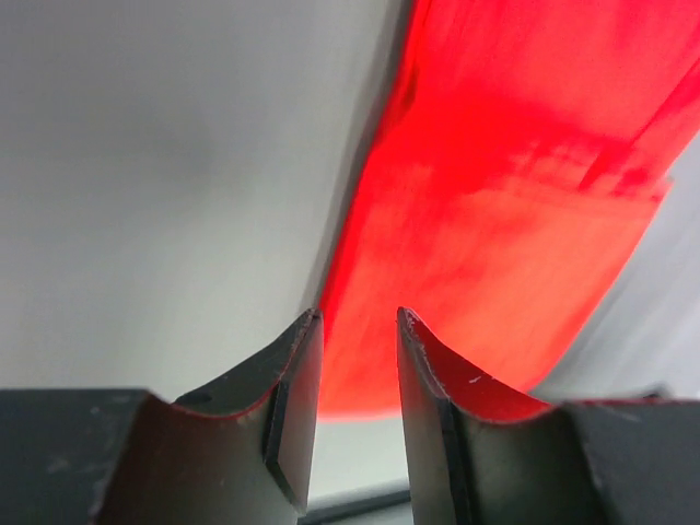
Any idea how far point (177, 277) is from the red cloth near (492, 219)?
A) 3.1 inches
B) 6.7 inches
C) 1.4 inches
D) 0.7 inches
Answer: B)
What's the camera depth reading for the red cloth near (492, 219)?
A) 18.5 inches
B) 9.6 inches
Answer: B)
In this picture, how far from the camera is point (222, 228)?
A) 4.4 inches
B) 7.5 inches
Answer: B)
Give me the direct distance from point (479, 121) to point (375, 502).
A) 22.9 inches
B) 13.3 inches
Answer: B)
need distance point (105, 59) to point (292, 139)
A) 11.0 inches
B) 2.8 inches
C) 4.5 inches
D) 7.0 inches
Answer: B)
